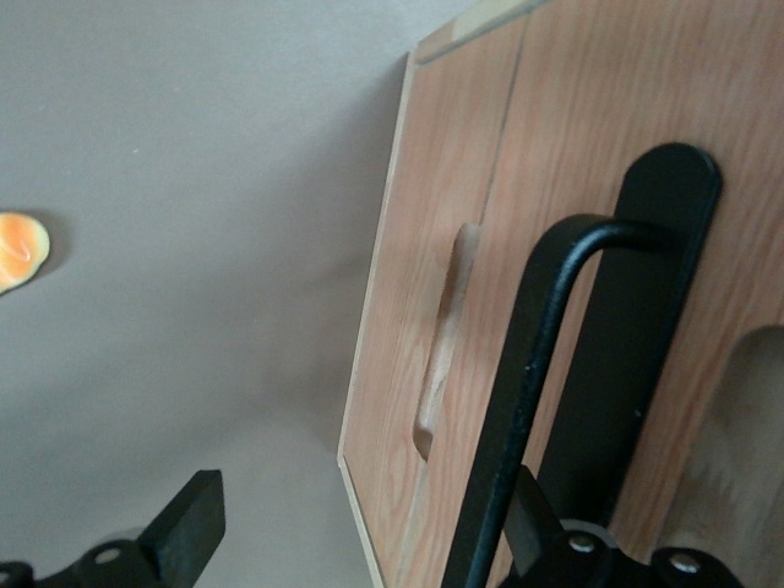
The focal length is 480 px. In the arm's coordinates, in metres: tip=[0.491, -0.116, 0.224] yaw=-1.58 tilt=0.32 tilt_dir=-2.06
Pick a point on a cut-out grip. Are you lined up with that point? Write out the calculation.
Cut-out grip: at (448, 342)
Going straight down, the gripper lands at: (297, 287)
Offset right in the image ≈ 0.059 m
Offset up in the image ≈ 0.009 m (as if seen from straight overhead; perspective puts the point's pixel below the landing spot)
Image right, in the arm's axes = (cos(yaw), sin(yaw)) = (cos(-1.58), sin(-1.58)) = (-0.009, -1.000)
Image up, in the arm's axes = (-sin(yaw), cos(yaw)) = (1.000, -0.009)
Move = offset right × image right + offset up × image up = 0.059 × (-0.009, -1.000) + 0.009 × (1.000, -0.009) = (0.008, -0.059) m
New position = tip + move = (0.491, -0.116) + (0.008, -0.059) = (0.499, -0.175) m
Distance to move = √(0.008² + (-0.059)²) = 0.060 m
Lined up (within 0.02 m)? 0.060 ≥ 0.02, so no
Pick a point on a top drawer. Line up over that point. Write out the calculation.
Top drawer: at (576, 112)
Going straight down, the gripper lands at: (297, 287)
Offset right in the image ≈ 0.081 m
Offset up in the image ≈ 0.111 m
Image right, in the arm's axes = (cos(yaw), sin(yaw)) = (cos(-1.58), sin(-1.58)) = (-0.009, -1.000)
Image up, in the arm's axes = (-sin(yaw), cos(yaw)) = (1.000, -0.009)
Move = offset right × image right + offset up × image up = 0.081 × (-0.009, -1.000) + 0.111 × (1.000, -0.009) = (0.110, -0.082) m
New position = tip + move = (0.491, -0.116) + (0.110, -0.082) = (0.601, -0.198) m
Distance to move = √(0.110² + (-0.082)²) = 0.137 m
Already lined up (within 0.02 m)? 0.137 ≥ 0.02, so no
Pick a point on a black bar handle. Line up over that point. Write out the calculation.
Black bar handle: at (526, 355)
Going straight down, the gripper lands at: (297, 287)
Offset right in the image ≈ 0.035 m
Offset up in the image ≈ 0.050 m (as if seen from straight overhead; perspective puts the point's pixel below the landing spot)
Image right, in the arm's axes = (cos(yaw), sin(yaw)) = (cos(-1.58), sin(-1.58)) = (-0.009, -1.000)
Image up, in the arm's axes = (-sin(yaw), cos(yaw)) = (1.000, -0.009)
Move = offset right × image right + offset up × image up = 0.035 × (-0.009, -1.000) + 0.050 × (1.000, -0.009) = (0.050, -0.035) m
New position = tip + move = (0.491, -0.116) + (0.050, -0.035) = (0.541, -0.151) m
Distance to move = √(0.050² + (-0.035)²) = 0.061 m
Already lined up (within 0.02 m)? 0.061 ≥ 0.02, so no
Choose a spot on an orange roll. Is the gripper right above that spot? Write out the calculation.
Orange roll: at (18, 252)
Going straight down, the gripper lands at: (297, 287)
Offset right in the image ≈ -0.162 m
Offset up in the image ≈ 0.044 m
Image right, in the arm's axes = (cos(yaw), sin(yaw)) = (cos(-1.58), sin(-1.58)) = (-0.009, -1.000)
Image up, in the arm's axes = (-sin(yaw), cos(yaw)) = (1.000, -0.009)
Move = offset right × image right + offset up × image up = -0.162 × (-0.009, -1.000) + 0.044 × (1.000, -0.009) = (0.045, 0.162) m
New position = tip + move = (0.491, -0.116) + (0.045, 0.162) = (0.536, 0.046) m
Distance to move = √(0.045² + 0.162²) = 0.168 m
Lined up (within 0.02 m)? 0.168 ≥ 0.02, so no
